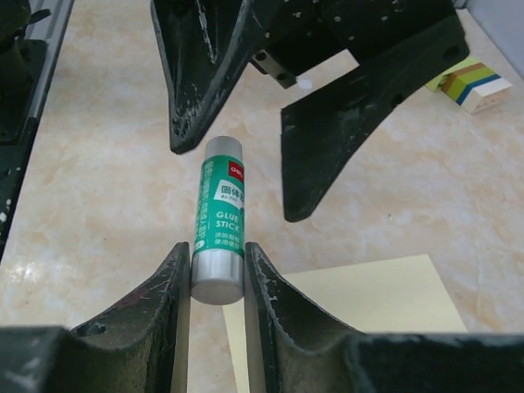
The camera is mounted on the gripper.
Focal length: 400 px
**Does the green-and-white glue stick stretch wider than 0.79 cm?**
Yes

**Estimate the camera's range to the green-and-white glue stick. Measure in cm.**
15.2

